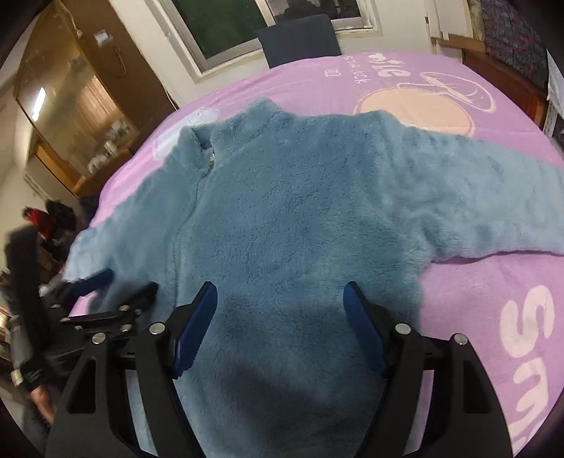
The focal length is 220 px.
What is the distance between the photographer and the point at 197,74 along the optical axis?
41.77 inches

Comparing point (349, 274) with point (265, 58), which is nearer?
point (349, 274)

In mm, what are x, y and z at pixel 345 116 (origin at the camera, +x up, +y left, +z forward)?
(110, -65, 183)

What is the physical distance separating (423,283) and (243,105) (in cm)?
38.9

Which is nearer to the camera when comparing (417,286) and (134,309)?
(417,286)

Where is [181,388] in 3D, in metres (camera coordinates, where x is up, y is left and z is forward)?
(-0.107, 0.066, 0.106)

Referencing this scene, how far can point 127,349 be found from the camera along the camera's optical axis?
0.202ft

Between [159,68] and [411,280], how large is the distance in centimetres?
159.6

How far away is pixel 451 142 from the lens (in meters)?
0.139

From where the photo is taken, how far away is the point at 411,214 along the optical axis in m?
0.111

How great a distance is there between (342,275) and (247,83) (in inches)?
19.57

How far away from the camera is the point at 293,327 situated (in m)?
0.109

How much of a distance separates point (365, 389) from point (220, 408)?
0.084 m

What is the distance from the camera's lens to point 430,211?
10.8 cm

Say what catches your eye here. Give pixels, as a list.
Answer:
- wooden cabinet [71, 106]
- counter [476, 310]

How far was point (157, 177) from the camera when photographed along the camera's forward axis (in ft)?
0.877

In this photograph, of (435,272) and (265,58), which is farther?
(265,58)

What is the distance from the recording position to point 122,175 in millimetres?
389
